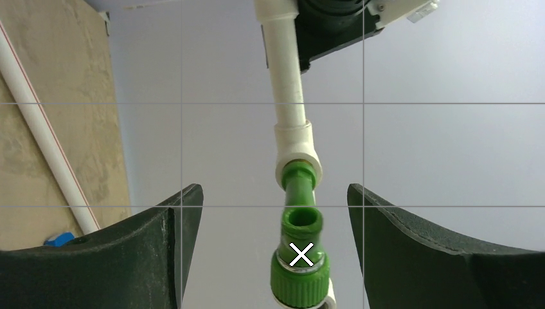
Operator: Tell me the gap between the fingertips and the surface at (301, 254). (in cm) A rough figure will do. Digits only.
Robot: 4
